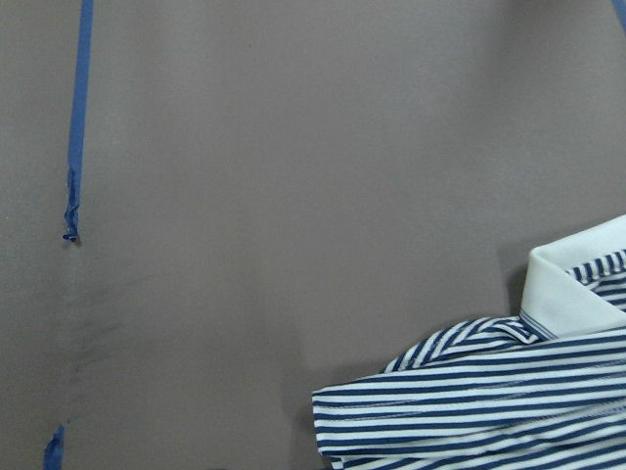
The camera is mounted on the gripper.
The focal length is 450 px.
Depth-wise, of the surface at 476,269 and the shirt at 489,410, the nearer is the shirt at 489,410.
